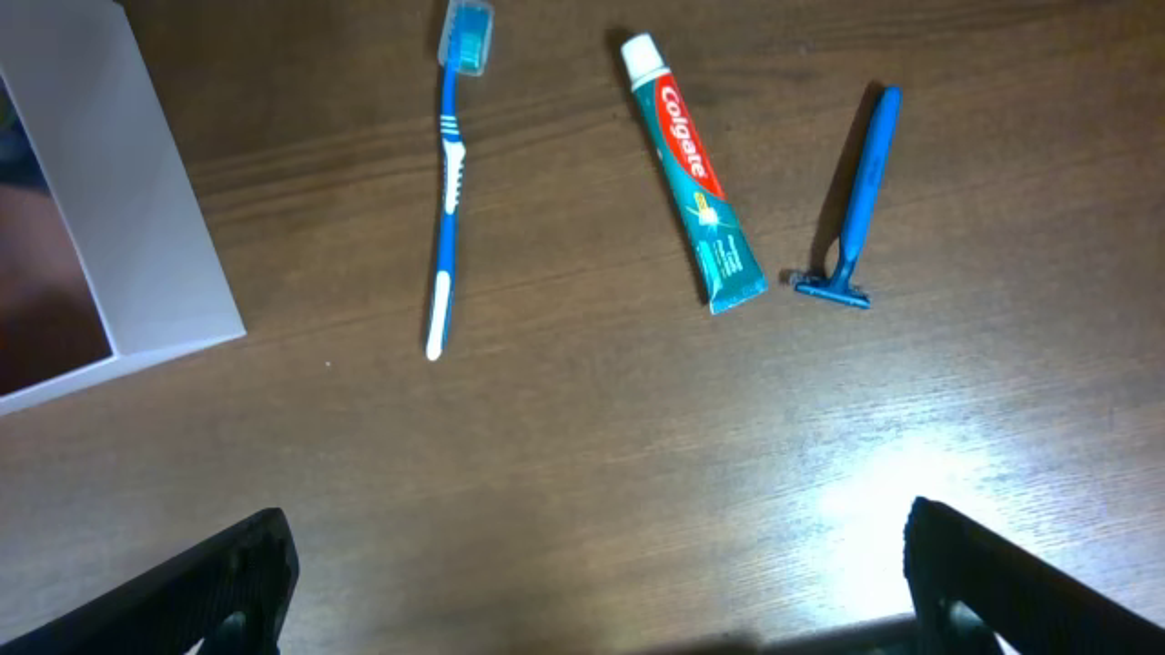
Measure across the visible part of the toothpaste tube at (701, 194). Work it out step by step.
Real span ≈ 14.5 cm
Edges: (645, 35), (740, 302)
Apparent span = sqrt((740 - 645)^2 + (302 - 35)^2) = 283 px
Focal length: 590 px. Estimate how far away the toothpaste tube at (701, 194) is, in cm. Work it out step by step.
Depth = focal length * real span / apparent span = 590 * 14.5 / 283 = 30.2 cm
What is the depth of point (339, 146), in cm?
32.5
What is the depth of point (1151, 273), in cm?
31.6
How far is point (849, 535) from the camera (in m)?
0.34
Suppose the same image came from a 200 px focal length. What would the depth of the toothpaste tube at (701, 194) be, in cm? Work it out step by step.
Depth = focal length * real span / apparent span = 200 * 14.5 / 283 = 10.2 cm
